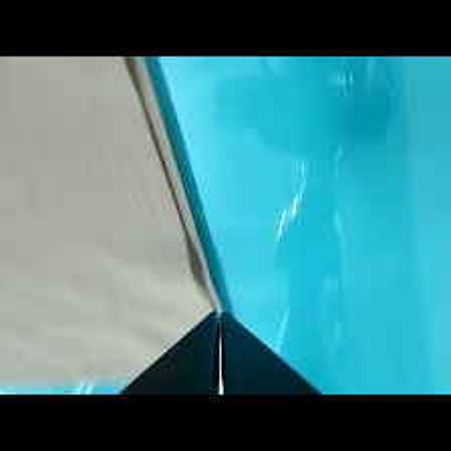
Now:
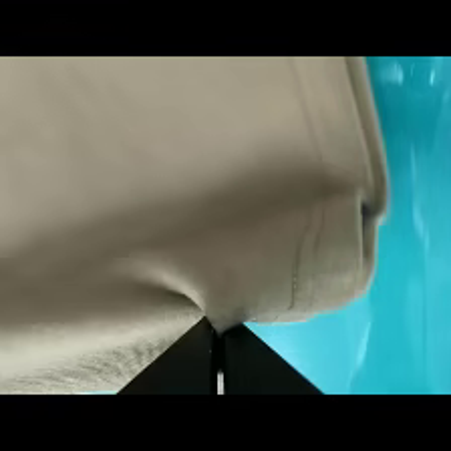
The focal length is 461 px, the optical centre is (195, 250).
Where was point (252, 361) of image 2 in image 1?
on the gripper
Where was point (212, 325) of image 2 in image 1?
on the gripper
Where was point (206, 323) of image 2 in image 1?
on the gripper
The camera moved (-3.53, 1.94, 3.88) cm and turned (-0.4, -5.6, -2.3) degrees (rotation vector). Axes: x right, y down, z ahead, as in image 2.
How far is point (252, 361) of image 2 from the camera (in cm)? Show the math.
Match in image 1: it moves with the camera, so can't triangulate
Depth ≈ 14.5 cm
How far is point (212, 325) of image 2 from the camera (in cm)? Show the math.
Match in image 1: it moves with the camera, so can't triangulate
Depth ≈ 17.9 cm
